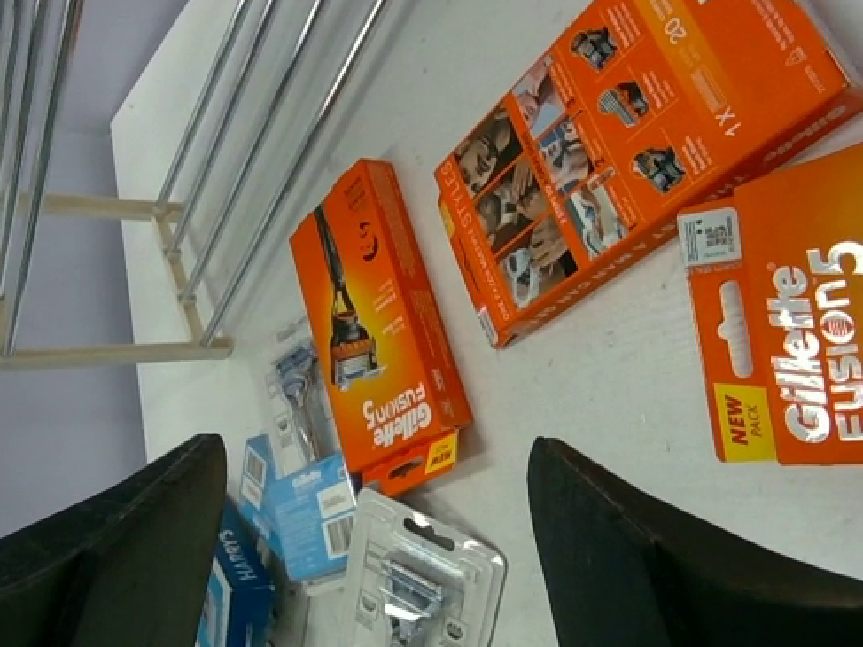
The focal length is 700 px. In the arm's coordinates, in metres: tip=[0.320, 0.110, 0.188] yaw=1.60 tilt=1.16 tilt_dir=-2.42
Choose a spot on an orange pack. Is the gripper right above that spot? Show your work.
Orange pack: pixel (399, 401)
Where the gripper would land: (759, 379)
Error right in the picture ~ -0.202 m
Error up in the picture ~ -0.035 m
Picture right, in the arm's axes = (cos(yaw), sin(yaw)) = (cos(1.60), sin(1.60)) = (-0.029, 1.000)
Picture up, in the arm's axes = (-sin(yaw), cos(yaw)) = (-1.000, -0.029)
Move = error right * picture right + error up * picture up = -0.202 * (-0.029, 1.000) + (-0.035) * (-1.000, -0.029) = (0.041, -0.201) m
Target = tip + move = (0.320, 0.110) + (0.041, -0.201) = (0.361, -0.091) m
Length of the move = sqrt(0.041**2 + (-0.201)**2) = 0.205 m
Lined up (within 0.02 m)? 0.205 >= 0.02, so no
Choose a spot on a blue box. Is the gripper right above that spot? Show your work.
Blue box: pixel (241, 592)
Where the gripper would land: (759, 379)
Error right in the picture ~ -0.348 m
Error up in the picture ~ -0.197 m
Picture right, in the arm's axes = (cos(yaw), sin(yaw)) = (cos(1.60), sin(1.60)) = (-0.029, 1.000)
Picture up, in the arm's axes = (-sin(yaw), cos(yaw)) = (-1.000, -0.029)
Move = error right * picture right + error up * picture up = -0.348 * (-0.029, 1.000) + (-0.197) * (-1.000, -0.029) = (0.207, -0.342) m
Target = tip + move = (0.320, 0.110) + (0.207, -0.342) = (0.527, -0.232) m
Length of the move = sqrt(0.207**2 + (-0.342)**2) = 0.400 m
Lined up (within 0.02 m)? 0.400 >= 0.02, so no
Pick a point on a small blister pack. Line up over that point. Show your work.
Small blister pack: pixel (422, 580)
Where the gripper would land: (759, 379)
Error right in the picture ~ -0.179 m
Error up in the picture ~ -0.136 m
Picture right, in the arm's axes = (cos(yaw), sin(yaw)) = (cos(1.60), sin(1.60)) = (-0.029, 1.000)
Picture up, in the arm's axes = (-sin(yaw), cos(yaw)) = (-1.000, -0.029)
Move = error right * picture right + error up * picture up = -0.179 * (-0.029, 1.000) + (-0.136) * (-1.000, -0.029) = (0.141, -0.175) m
Target = tip + move = (0.320, 0.110) + (0.141, -0.175) = (0.461, -0.065) m
Length of the move = sqrt(0.141**2 + (-0.175)**2) = 0.225 m
Lined up before moving (within 0.02 m)? 0.225 >= 0.02, so no
